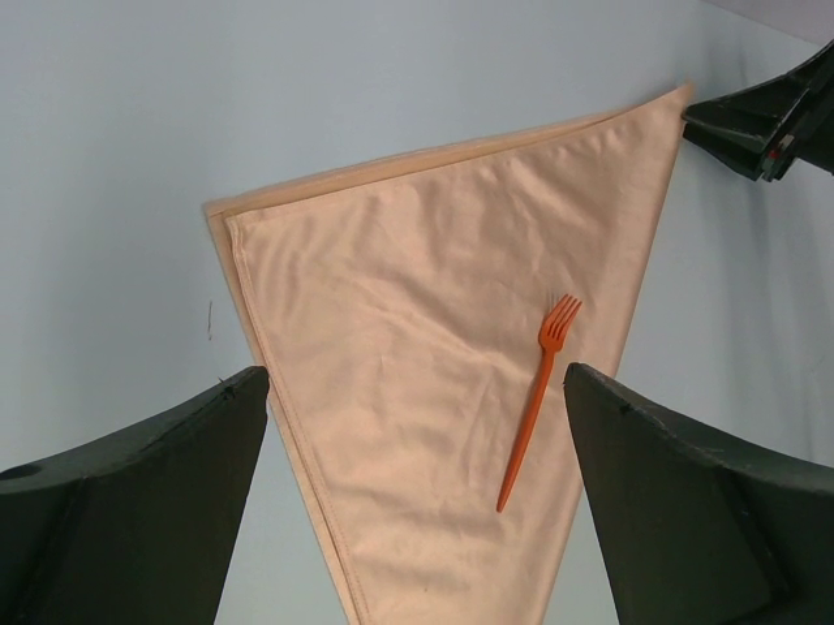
For alignment with the peach-orange satin napkin at 395,283, the direction of travel is left.
The range from the camera to the peach-orange satin napkin at 395,283 is 37.7 cm.
